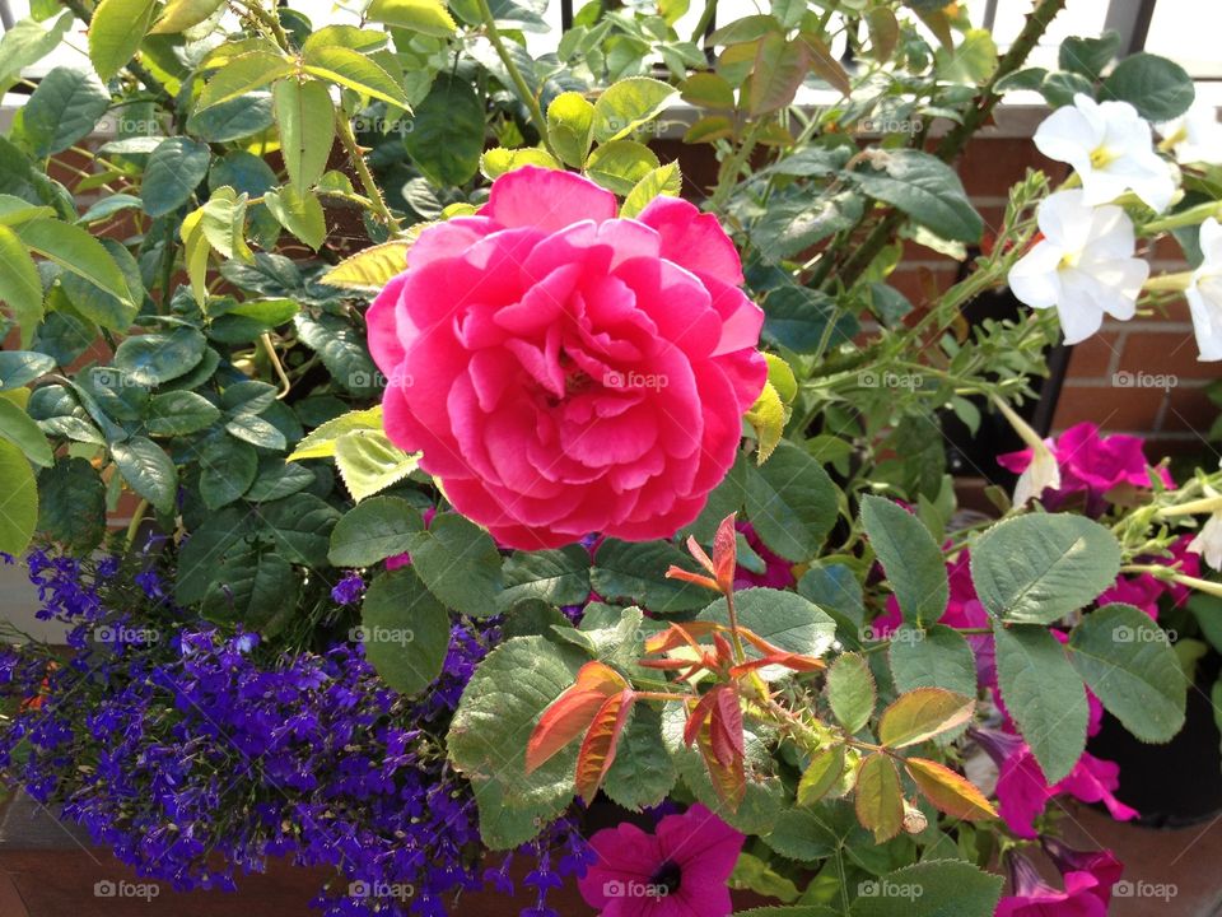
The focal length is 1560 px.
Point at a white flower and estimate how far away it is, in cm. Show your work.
Location: (1081, 265)
Endpoints: (1074, 191), (1086, 338)
Apparent span = sqrt((1086 - 1074)^2 + (338 - 191)^2) = 147 px
Real span ≈ 4.8 cm
Depth = focal length * real span / apparent span = 1560 * 4.8 / 147 = 50.9 cm
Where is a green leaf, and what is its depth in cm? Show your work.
Location: (507, 736)
Endpoints: (504, 848), (522, 637)
Apparent span = sqrt((522 - 504)^2 + (848 - 637)^2) = 212 px
Real span ≈ 6.2 cm
Depth = focal length * real span / apparent span = 1560 * 6.2 / 212 = 45.6 cm
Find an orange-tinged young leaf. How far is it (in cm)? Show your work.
Location: (602, 743)
Endpoints: (581, 796), (625, 688)
Apparent span = sqrt((625 - 581)^2 + (796 - 688)^2) = 117 px
Real span ≈ 3.1 cm
Depth = focal length * real span / apparent span = 1560 * 3.1 / 117 = 41.3 cm
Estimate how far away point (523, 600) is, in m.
0.52
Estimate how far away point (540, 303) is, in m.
0.38
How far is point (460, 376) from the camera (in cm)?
38.6
